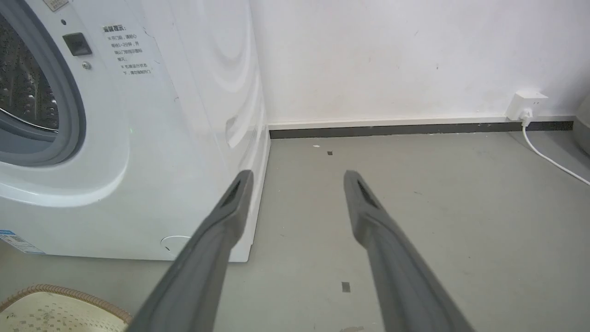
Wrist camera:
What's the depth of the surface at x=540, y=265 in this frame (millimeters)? Around 475 millimeters
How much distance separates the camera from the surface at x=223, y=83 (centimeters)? Around 39.2 centimeters
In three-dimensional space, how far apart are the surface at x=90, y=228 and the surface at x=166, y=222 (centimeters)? Around 17.5 centimeters
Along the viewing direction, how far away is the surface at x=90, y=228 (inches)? Around 17.2 inches
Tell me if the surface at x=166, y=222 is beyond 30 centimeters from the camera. Yes
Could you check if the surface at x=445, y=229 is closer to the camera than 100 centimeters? Yes
